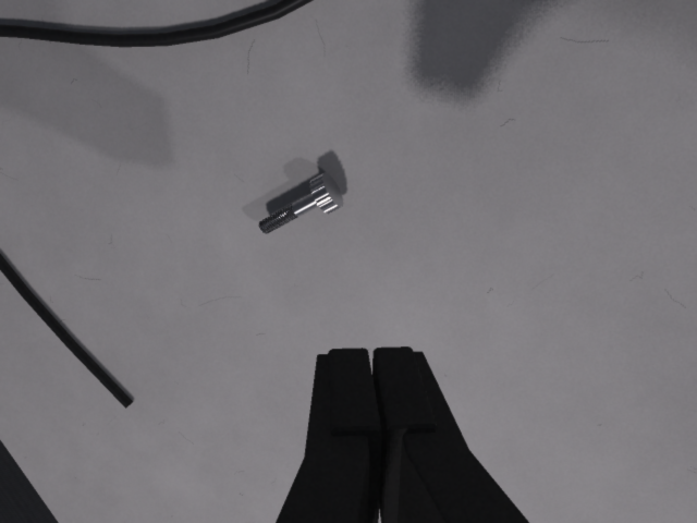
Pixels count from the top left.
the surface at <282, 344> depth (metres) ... 0.228
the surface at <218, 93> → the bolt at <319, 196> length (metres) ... 0.058
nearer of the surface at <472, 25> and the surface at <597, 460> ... surface at <472, 25>
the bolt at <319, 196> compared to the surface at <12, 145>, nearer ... bolt at <319, 196>
